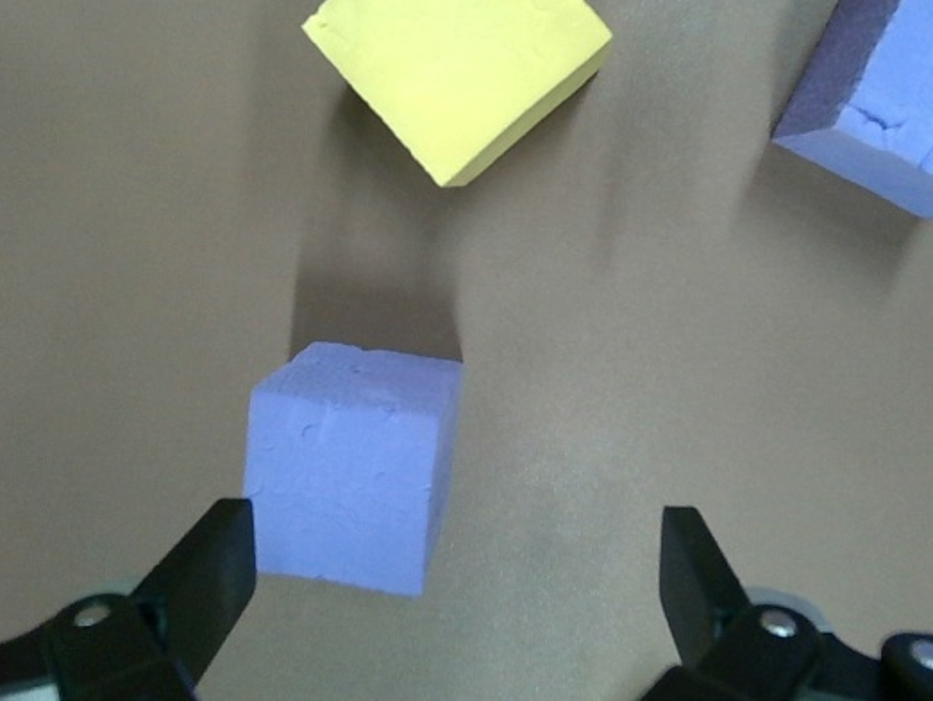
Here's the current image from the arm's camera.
Operator: To grab the small matte purple foam cube @ (351,433), do I steer left or right?
Robot: left
Operator: Along the approach vector, what's the offset from the TCP to the blue block @ (932,97) in m? Round it.
Robot: 0.03 m
Operator: Relative to the gripper, how far over to the left or right is the blue block @ (932,97) in m? Round it.
Robot: right: 0.13 m
Operator: Please report the distance between the fingertips and the yellow block @ (463,34). I need it in m. Round it.
Robot: 0.13 m
